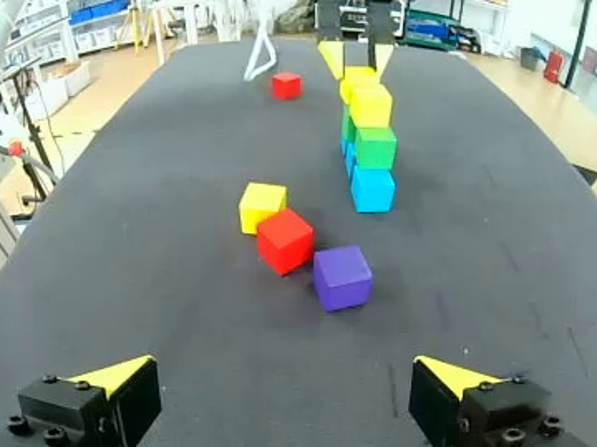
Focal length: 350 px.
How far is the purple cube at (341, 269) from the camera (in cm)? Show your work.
Physical size ≈ 4.2 cm
Opposite edges: (337, 246), (348, 308)
Apparent size = √((348 - 337)² + (308 - 246)²) = 63 px
Distance = focal length × physical size / apparent size = 350 × 4.2 / 63 = 23.3 cm
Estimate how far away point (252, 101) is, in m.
0.463
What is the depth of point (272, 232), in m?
0.241
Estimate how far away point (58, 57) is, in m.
3.486
